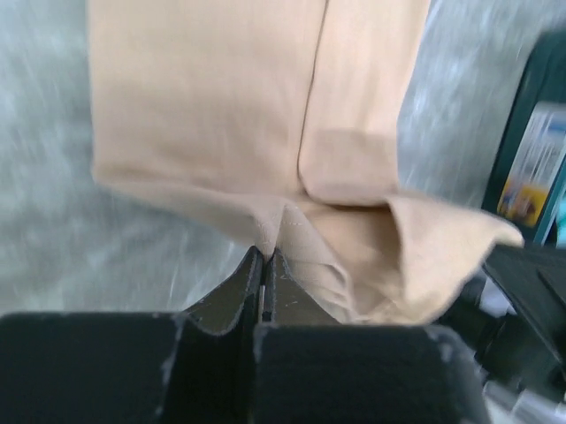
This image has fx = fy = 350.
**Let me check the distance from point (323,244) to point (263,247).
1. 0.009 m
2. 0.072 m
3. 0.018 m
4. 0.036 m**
4

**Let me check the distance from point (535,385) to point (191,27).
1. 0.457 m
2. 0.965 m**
1

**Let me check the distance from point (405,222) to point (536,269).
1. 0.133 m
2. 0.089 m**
2

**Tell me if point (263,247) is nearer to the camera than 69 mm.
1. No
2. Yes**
1

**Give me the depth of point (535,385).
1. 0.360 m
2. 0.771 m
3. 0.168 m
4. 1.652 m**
1

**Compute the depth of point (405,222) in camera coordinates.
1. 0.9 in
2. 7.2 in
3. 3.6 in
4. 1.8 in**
2

